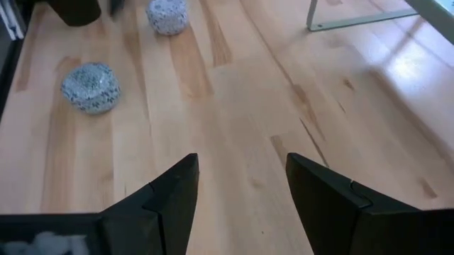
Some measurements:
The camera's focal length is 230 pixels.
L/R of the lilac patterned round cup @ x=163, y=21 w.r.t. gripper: left
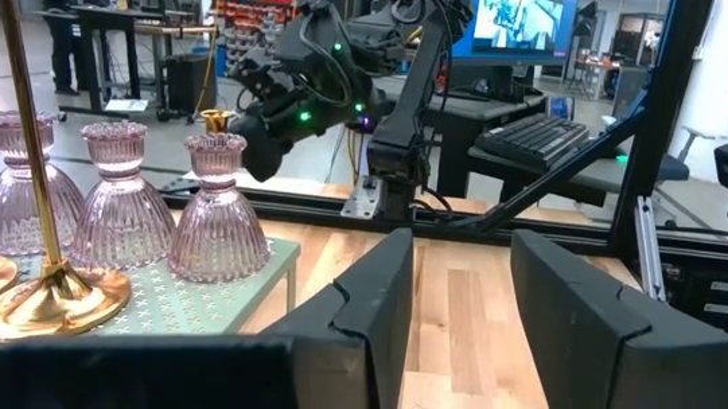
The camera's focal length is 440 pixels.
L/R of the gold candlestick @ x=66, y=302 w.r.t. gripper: left
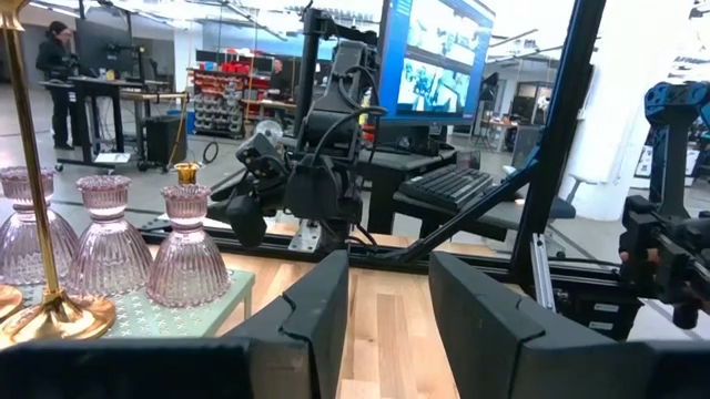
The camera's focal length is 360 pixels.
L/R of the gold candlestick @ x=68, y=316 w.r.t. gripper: left
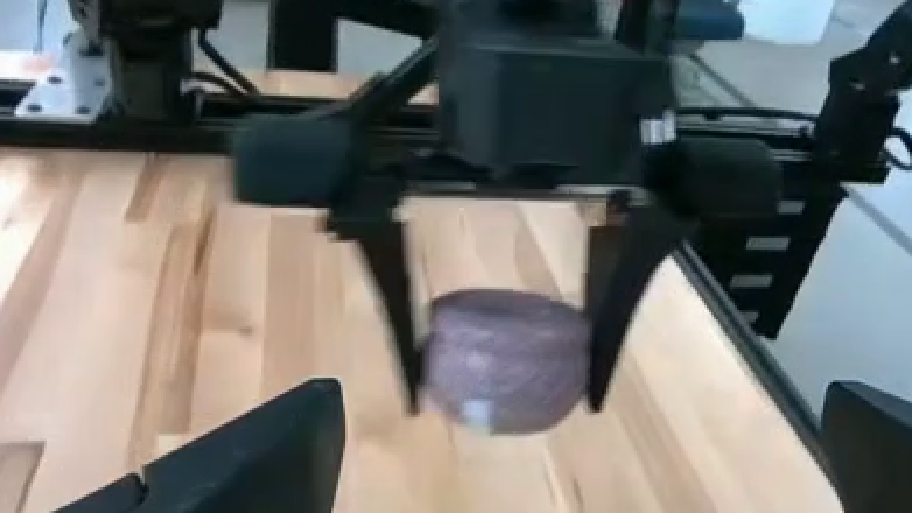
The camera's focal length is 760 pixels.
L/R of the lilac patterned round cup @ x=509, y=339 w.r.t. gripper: left
